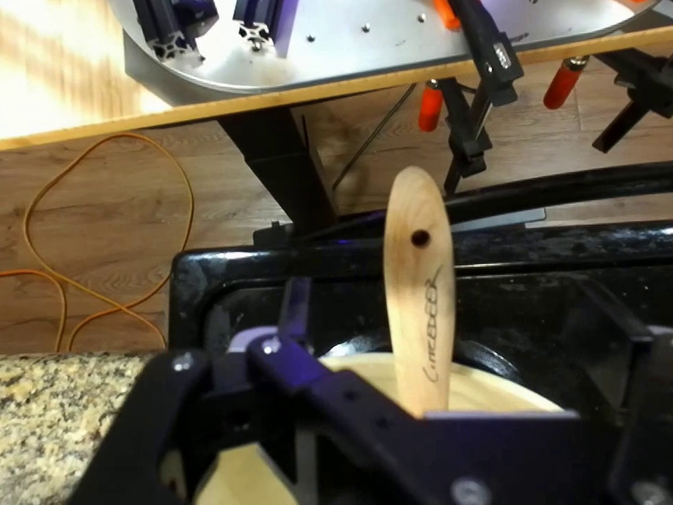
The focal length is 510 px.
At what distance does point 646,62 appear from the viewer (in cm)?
41.0

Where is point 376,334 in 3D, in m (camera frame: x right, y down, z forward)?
(0.024, 0.050, 0.313)

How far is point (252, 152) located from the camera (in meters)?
0.600

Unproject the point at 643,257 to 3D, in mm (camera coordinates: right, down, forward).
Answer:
(183, 3, 302)

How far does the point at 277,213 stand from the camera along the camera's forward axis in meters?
1.282

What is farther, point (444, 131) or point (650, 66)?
point (444, 131)

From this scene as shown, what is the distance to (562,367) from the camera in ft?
0.986

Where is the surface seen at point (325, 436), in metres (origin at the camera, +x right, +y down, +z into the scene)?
(-0.002, 0.031, 0.087)

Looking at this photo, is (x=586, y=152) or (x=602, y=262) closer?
(x=602, y=262)

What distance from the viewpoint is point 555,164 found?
4.090 ft

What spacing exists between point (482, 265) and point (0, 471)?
14.41 inches

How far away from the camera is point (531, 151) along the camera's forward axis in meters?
1.258

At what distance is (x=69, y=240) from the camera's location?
132.4 cm

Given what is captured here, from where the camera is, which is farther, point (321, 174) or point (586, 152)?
point (586, 152)

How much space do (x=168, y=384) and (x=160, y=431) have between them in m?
0.014

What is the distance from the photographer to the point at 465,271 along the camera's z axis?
31.1cm

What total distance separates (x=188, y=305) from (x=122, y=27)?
22.8 centimetres

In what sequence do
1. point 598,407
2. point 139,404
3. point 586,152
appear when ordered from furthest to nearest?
1. point 586,152
2. point 598,407
3. point 139,404

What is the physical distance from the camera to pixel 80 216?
1.334 metres

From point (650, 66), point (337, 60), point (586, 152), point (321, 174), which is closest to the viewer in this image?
point (337, 60)

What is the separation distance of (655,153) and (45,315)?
1546 mm

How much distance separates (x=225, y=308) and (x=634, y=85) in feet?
1.267
